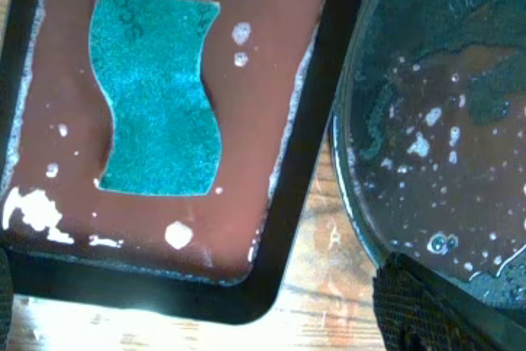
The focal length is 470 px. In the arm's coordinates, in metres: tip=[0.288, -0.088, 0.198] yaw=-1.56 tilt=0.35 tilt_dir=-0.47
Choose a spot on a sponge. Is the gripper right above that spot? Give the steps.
Sponge: pixel (160, 86)
Where the gripper would land: (140, 123)
Gap right in the image ≈ 0.011 m
Gap up in the image ≈ 0.022 m
Image right, in the arm's axes = (cos(yaw), sin(yaw)) = (cos(-1.56), sin(-1.56)) = (0.011, -1.000)
Image up, in the arm's axes = (-sin(yaw), cos(yaw)) = (1.000, 0.011)
Move = gap right × image right + gap up × image up = 0.011 × (0.011, -1.000) + 0.022 × (1.000, 0.011) = (0.022, -0.011) m
Target = tip + move = (0.288, -0.088) + (0.022, -0.011) = (0.310, -0.099) m
Distance to move = √(0.022² + (-0.011)²) = 0.025 m
Lined up (within 0.02 m)? 0.025 ≥ 0.02, so no
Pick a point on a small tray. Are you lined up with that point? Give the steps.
Small tray: pixel (25, 109)
Where the gripper would land: (140, 123)
Gap right in the image ≈ -0.068 m
Gap up in the image ≈ 0.006 m
Image right, in the arm's axes = (cos(yaw), sin(yaw)) = (cos(-1.56), sin(-1.56)) = (0.011, -1.000)
Image up, in the arm's axes = (-sin(yaw), cos(yaw)) = (1.000, 0.011)
Move = gap right × image right + gap up × image up = -0.068 × (0.011, -1.000) + 0.006 × (1.000, 0.011) = (0.005, 0.068) m
Target = tip + move = (0.288, -0.088) + (0.005, 0.068) = (0.293, -0.020) m
Distance to move = √(0.005² + 0.068²) = 0.068 m
Lined up (within 0.02 m)? 0.068 ≥ 0.02, so no
